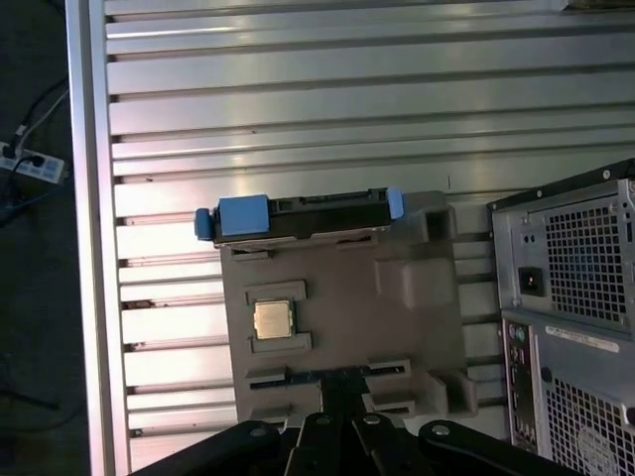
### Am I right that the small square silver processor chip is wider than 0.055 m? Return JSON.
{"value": false}

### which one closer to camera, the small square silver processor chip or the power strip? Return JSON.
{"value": "small square silver processor chip"}

